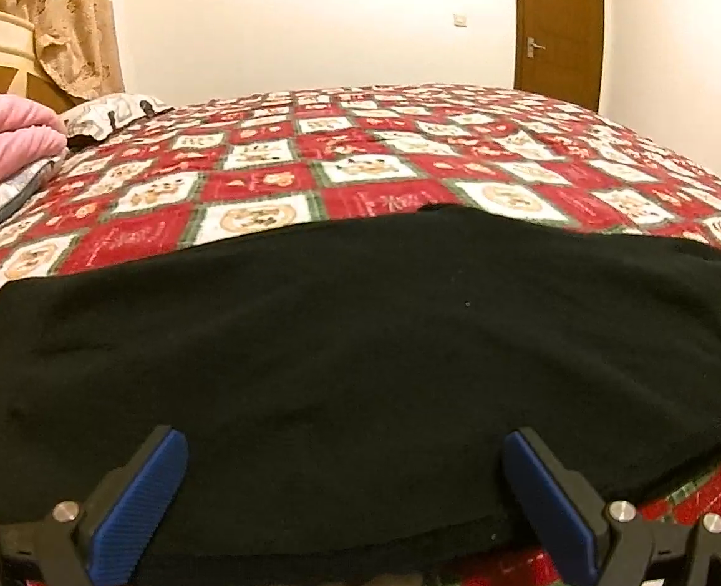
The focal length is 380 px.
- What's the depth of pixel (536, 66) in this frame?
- 2233 millimetres
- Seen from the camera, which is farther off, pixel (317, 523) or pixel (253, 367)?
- pixel (253, 367)
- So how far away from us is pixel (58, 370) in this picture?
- 115 millimetres
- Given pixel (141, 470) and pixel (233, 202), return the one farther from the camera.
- pixel (233, 202)
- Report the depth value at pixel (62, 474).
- 85 millimetres
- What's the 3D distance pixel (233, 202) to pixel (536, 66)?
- 2892 millimetres
